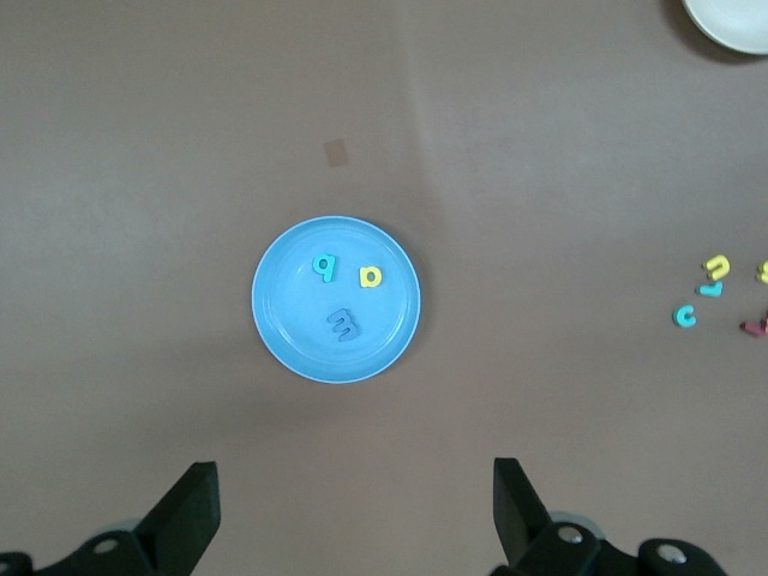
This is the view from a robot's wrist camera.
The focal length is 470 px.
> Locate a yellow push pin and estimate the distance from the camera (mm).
No yellow push pin in view, so I can't say.
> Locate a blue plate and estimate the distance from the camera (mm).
x=273, y=300, 559 mm
